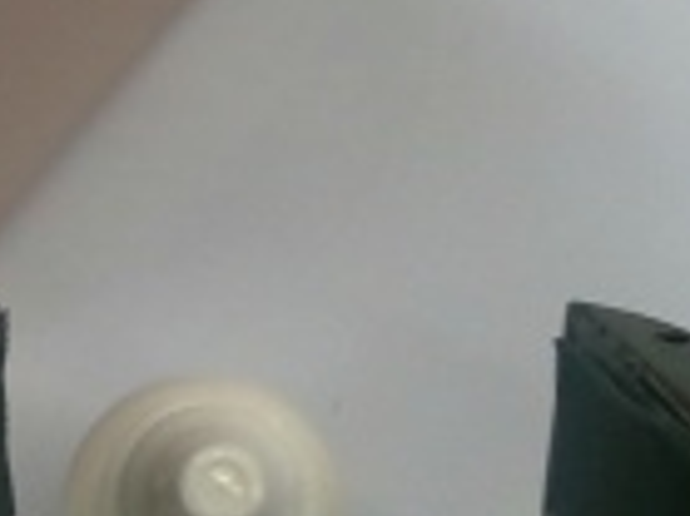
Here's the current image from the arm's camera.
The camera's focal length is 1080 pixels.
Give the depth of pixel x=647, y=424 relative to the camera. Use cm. 8.7 cm.
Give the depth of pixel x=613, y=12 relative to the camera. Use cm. 19.1 cm.
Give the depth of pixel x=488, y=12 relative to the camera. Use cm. 18.8 cm.
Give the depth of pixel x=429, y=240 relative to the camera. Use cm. 17.5 cm.
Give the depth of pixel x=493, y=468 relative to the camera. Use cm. 16.7 cm.
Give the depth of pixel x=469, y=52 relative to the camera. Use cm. 18.5 cm.
